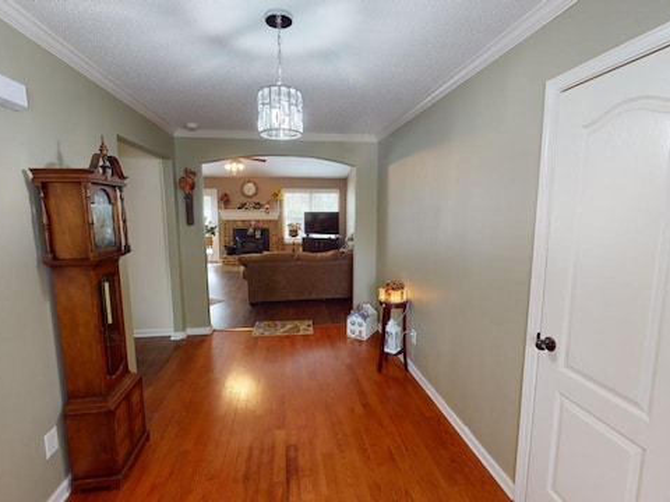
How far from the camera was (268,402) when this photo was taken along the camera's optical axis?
8.73 feet

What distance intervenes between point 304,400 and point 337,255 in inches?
115

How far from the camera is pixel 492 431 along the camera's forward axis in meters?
1.99

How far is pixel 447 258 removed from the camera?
2.48m

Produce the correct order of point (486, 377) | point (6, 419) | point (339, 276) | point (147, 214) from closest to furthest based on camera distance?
point (6, 419), point (486, 377), point (147, 214), point (339, 276)

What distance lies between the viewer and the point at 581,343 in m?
1.40

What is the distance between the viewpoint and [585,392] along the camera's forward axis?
1376 millimetres

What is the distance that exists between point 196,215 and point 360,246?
6.83ft

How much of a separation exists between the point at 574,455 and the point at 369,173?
343 cm

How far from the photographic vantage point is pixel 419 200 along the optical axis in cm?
296

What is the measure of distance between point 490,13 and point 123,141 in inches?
105

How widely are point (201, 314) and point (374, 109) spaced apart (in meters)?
3.08

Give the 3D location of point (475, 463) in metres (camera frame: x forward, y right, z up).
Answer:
(2.06, 0.86, -1.30)

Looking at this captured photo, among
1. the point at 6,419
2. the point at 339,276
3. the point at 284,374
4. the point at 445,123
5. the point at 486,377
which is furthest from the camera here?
the point at 339,276

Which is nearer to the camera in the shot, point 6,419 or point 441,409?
point 6,419

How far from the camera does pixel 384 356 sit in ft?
11.1

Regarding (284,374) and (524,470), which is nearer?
(524,470)

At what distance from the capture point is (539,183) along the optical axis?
5.19 feet

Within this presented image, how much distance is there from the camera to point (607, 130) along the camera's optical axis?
1.25 meters

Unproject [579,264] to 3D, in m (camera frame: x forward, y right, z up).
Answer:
(1.39, 1.00, -0.05)

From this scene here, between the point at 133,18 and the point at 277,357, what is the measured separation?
295 centimetres

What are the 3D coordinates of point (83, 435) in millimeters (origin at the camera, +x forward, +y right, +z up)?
(1744, -1357, -995)
